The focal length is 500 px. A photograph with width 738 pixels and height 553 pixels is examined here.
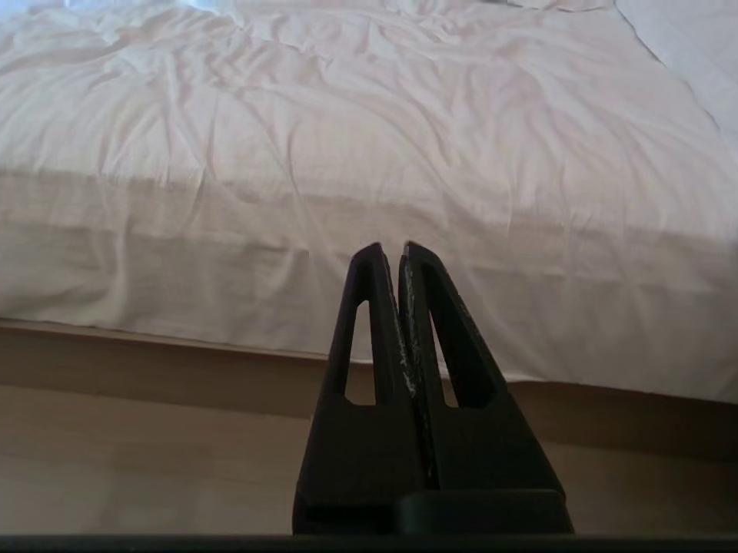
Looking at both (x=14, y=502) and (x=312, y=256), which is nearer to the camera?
(x=312, y=256)

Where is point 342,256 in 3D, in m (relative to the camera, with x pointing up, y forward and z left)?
(0.020, 0.515, 0.028)

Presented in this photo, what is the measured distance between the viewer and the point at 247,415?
92.3 cm

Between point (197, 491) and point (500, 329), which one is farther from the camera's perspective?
point (197, 491)

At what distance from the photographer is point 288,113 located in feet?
1.775

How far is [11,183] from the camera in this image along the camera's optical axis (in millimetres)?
514

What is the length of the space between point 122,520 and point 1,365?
1.284 ft

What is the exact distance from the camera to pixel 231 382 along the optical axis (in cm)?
84.5

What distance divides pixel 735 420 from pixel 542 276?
0.582 metres

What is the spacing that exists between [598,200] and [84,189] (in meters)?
0.514

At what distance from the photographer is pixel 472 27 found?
2.526 feet

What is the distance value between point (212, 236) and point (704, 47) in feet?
2.062

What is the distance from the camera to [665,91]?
613mm

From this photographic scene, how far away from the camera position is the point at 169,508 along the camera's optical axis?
80.3 cm

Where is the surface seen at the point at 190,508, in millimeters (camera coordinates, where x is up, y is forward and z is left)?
(-377, 803, 291)

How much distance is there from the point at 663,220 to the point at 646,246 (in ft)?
0.090

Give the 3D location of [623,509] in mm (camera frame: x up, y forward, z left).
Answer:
(-389, 837, -424)

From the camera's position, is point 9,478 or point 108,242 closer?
point 108,242

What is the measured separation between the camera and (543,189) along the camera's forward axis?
0.486 meters

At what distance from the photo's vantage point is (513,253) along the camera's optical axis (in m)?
0.496

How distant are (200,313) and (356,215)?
0.786ft
